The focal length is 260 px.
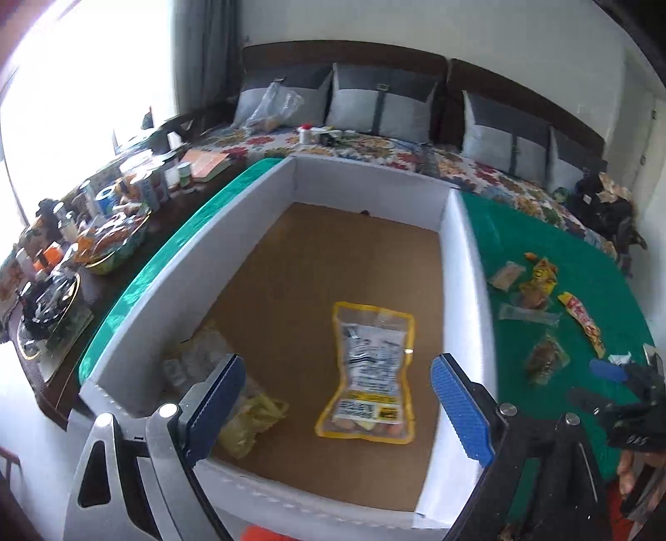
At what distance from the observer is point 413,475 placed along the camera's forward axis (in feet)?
0.624

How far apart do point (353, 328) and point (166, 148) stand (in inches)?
56.53

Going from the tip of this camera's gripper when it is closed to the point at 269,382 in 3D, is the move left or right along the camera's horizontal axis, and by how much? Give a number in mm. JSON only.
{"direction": "left", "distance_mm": 70}

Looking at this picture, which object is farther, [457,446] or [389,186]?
[389,186]

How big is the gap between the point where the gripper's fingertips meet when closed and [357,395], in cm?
13.6

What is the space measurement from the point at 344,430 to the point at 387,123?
1.330 m

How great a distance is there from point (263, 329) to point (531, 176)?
1548 millimetres

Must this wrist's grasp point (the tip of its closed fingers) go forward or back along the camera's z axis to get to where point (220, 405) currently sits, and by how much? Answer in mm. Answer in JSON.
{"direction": "back", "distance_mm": 50}

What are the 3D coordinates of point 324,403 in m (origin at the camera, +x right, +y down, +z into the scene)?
(-0.012, 0.117, 0.241)

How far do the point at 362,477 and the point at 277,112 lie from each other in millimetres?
1467

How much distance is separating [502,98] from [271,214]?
1.502 m

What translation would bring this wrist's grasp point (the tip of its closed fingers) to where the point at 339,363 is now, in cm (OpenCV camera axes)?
(0.4, 4.9, 14.0)

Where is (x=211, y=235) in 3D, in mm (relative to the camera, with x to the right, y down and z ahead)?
(-148, -61, 274)

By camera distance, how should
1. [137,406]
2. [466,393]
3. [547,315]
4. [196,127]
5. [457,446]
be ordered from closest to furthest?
[466,393]
[457,446]
[137,406]
[547,315]
[196,127]

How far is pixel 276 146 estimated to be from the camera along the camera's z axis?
0.965m

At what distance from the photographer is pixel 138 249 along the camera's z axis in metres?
0.481

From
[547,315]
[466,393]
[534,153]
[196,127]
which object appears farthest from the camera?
[196,127]

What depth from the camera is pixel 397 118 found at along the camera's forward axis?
1.075 meters

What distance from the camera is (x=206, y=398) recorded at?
0.075 metres

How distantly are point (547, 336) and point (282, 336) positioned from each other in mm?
390

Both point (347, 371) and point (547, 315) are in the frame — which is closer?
point (347, 371)

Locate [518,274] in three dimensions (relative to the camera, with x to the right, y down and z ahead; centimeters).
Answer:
(32.8, -2.2, 38.0)

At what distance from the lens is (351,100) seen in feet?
3.529

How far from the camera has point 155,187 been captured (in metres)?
0.571

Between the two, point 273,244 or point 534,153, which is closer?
point 273,244

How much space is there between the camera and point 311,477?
0.188 metres

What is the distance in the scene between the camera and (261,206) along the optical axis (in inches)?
14.87
